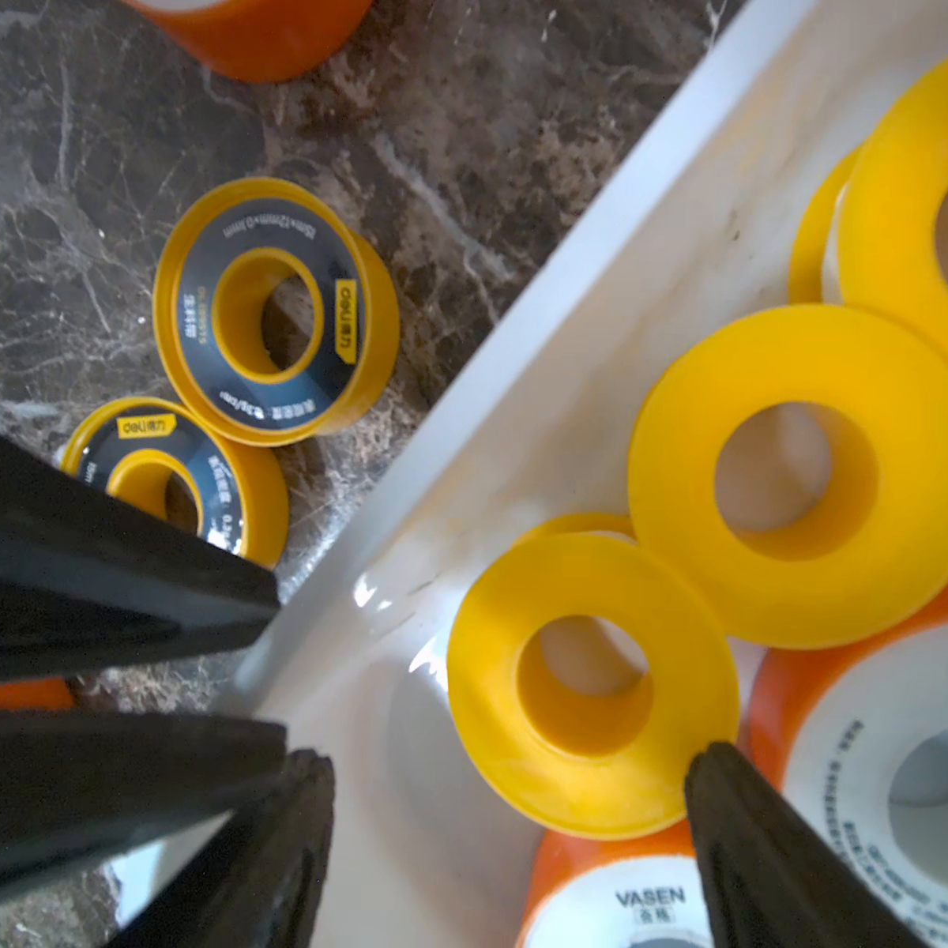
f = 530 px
Query: Could you check which is nearer to the camera, the orange spool seen at column 262, row 41 or the plain yellow spool seen at column 815, row 584?
Result: the plain yellow spool
Query: How wide should I open the fingers to get around the plain yellow spool seen at column 815, row 584? (in cm) Roughly is fine.
Result: 6 centimetres
Query: Now find how far the crisp yellow spool seen at column 584, row 758 is from the orange spool seen at column 262, row 41. (in cm) Roughly is fine.
Result: 16 centimetres
